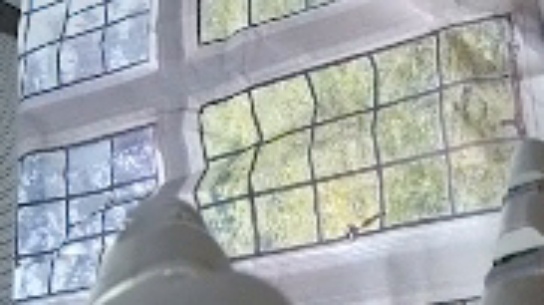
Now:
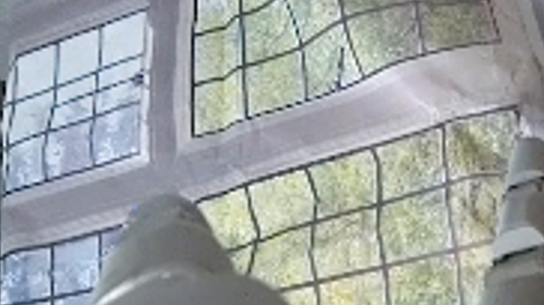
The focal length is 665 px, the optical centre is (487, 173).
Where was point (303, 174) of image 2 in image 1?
[303, 80]
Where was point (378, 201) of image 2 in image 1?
[374, 106]
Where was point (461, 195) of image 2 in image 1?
[454, 99]
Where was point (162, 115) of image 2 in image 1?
[170, 23]
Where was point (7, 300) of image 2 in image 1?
[25, 199]
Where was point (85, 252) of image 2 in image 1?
[96, 156]
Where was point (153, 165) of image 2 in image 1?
[162, 72]
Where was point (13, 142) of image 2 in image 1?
[29, 49]
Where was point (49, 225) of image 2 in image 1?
[62, 129]
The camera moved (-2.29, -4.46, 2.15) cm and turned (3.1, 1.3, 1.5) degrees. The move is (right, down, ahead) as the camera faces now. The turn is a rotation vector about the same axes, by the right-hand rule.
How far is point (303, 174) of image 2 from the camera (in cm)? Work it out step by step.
Match in image 1: (303, 80)
Lens distortion: small, but non-square pixels can throw off triangulation
Depth ~ 62.8 cm
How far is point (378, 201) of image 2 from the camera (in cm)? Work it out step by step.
Match in image 1: (374, 106)
Lens distortion: small, but non-square pixels can throw off triangulation
Depth ~ 59.4 cm
